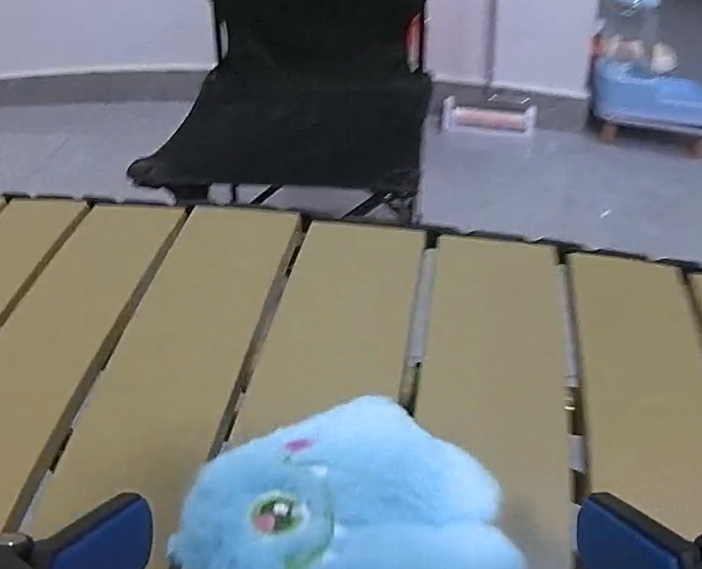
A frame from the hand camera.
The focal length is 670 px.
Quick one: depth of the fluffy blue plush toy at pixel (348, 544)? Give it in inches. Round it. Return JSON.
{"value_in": 6}
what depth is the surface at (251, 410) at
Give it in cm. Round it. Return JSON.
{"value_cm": 23}
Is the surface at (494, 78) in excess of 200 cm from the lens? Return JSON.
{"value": false}
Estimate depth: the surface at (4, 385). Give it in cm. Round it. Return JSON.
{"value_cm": 24}
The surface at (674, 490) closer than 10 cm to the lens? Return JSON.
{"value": false}
